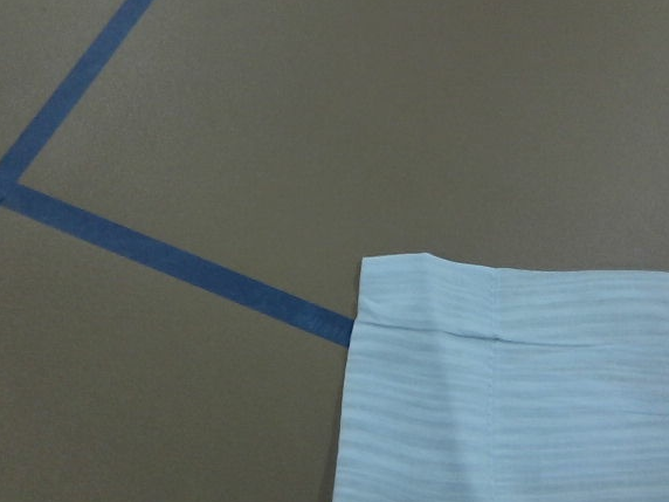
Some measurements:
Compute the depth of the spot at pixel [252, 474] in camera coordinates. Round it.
About 0.16 m.

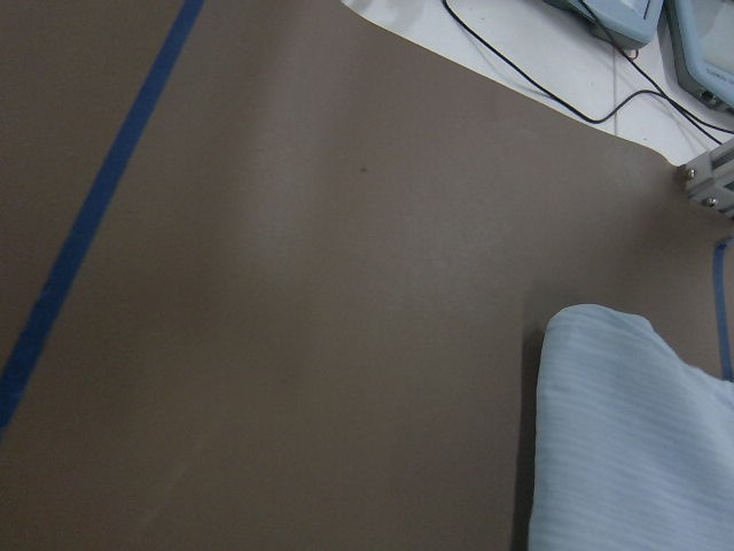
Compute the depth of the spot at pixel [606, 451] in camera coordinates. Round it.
About 0.30 m.

